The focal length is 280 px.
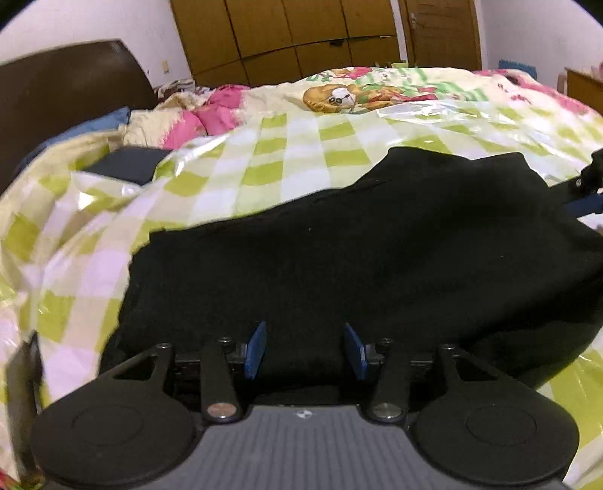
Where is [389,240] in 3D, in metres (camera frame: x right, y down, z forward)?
(0.053, -0.010, 0.164)

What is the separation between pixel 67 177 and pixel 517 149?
2.319 ft

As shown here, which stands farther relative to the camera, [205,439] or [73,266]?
[73,266]

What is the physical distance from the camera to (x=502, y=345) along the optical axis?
0.115 meters

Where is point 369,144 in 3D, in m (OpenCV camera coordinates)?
(0.094, -0.157, 0.361)

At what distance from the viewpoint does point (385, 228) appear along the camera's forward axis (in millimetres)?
169

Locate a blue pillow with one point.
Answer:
(94, 127)

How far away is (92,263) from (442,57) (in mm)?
3122

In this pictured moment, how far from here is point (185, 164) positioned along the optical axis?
415 millimetres

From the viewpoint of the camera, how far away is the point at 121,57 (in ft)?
2.690

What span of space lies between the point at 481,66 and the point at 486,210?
3229 millimetres

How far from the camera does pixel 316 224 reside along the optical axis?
0.606 feet

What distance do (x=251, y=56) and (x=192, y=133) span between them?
5.370ft

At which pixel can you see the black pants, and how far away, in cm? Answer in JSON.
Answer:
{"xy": [358, 245], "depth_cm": 16.8}

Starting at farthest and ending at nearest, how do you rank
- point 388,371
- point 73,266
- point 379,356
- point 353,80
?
1. point 353,80
2. point 73,266
3. point 379,356
4. point 388,371

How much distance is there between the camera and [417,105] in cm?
51.4

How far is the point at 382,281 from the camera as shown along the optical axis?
154 mm

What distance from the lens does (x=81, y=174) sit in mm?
346

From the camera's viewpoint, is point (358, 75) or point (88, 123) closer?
point (88, 123)

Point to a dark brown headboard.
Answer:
[68,87]
